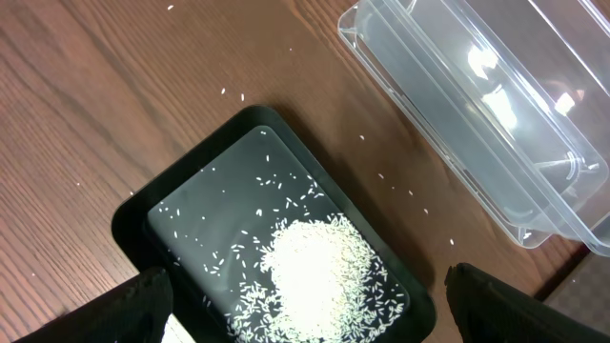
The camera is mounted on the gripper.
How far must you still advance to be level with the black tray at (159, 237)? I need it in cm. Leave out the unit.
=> 18.1
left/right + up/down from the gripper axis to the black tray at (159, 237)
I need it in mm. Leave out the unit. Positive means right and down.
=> [-150, 126]
